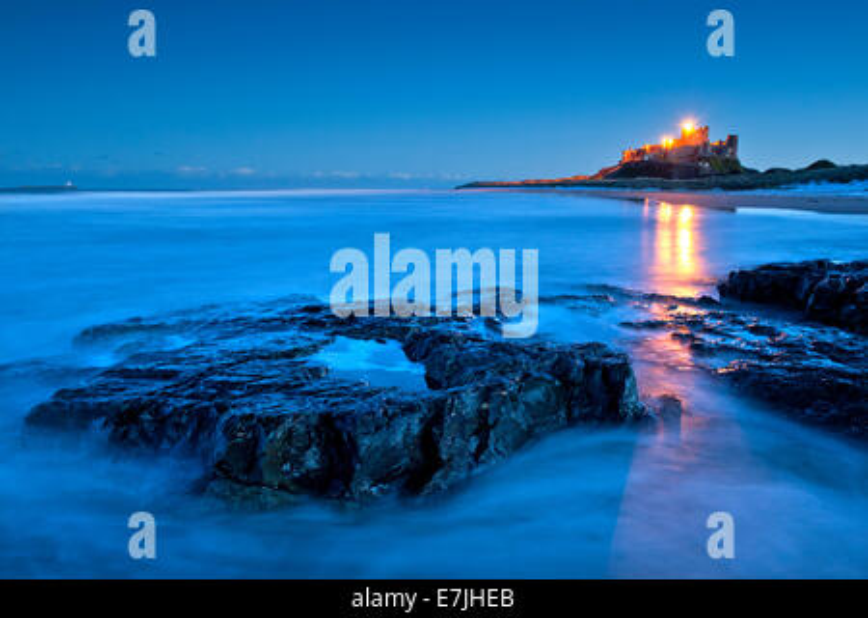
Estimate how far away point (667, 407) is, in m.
3.607
